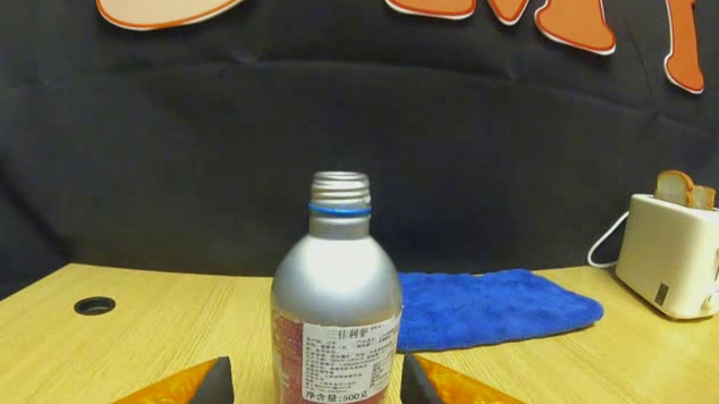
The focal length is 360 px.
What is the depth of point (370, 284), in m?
0.134
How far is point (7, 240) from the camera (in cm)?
42.7
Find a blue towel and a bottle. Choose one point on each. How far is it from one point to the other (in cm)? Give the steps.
Blue towel: pixel (504, 305), depth ≈ 34.7 cm
Bottle: pixel (337, 280), depth ≈ 13.3 cm
Gap across the image ≈ 22.0 cm
Depth gap = 34.7 − 13.3 = 21.4 cm
Distance = √(gap across the image² + depth gap²) = √(22.0² + 21.4²) = 30.7 cm
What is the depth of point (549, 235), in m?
0.461
